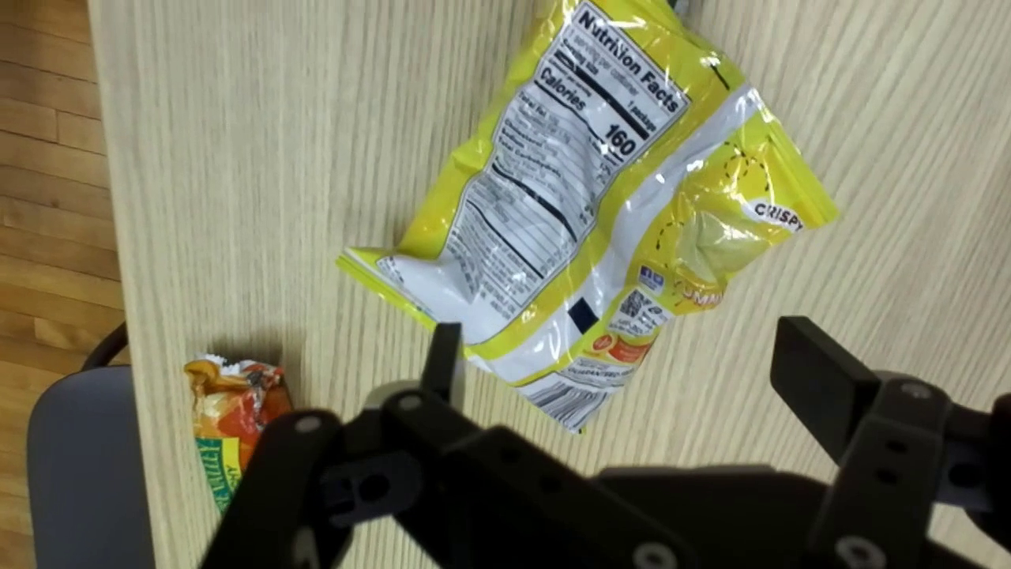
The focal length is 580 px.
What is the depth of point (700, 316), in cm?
25.4
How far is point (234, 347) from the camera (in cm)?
27.1
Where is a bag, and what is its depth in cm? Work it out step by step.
Location: (565, 210)
Edge pixels: (485, 117), (710, 308)
Span in the image = √((710 − 485)² + (308 − 117)²) = 295 px
Actual span ≈ 10.6 cm
Depth = focal length × actual span ÷ span in the image = 580 × 10.6 ÷ 295 = 20.8 cm
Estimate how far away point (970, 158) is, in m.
0.223
